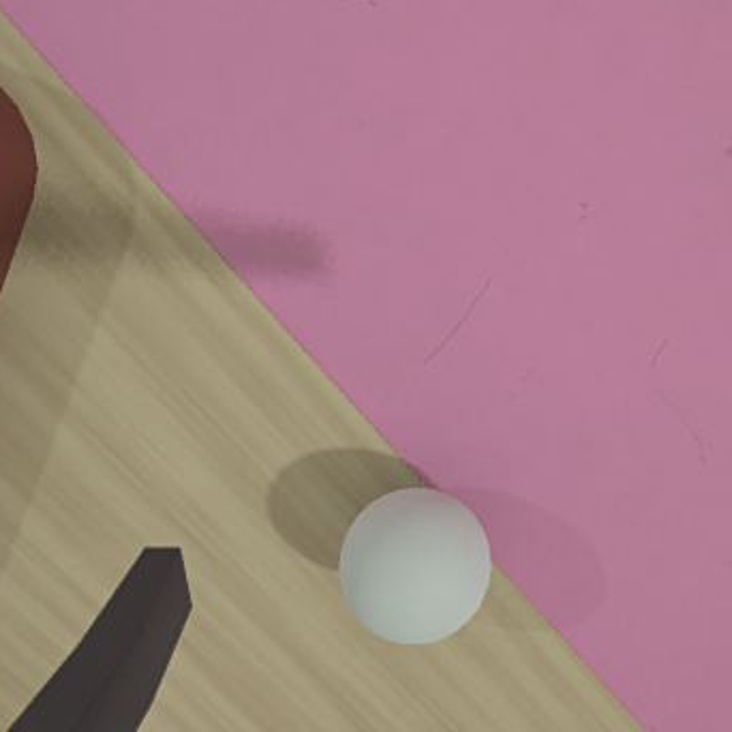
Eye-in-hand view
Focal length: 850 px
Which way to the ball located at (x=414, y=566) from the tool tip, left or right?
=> Left
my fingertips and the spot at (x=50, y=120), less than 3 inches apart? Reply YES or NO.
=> NO
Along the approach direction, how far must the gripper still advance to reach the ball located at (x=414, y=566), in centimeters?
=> 6 centimeters
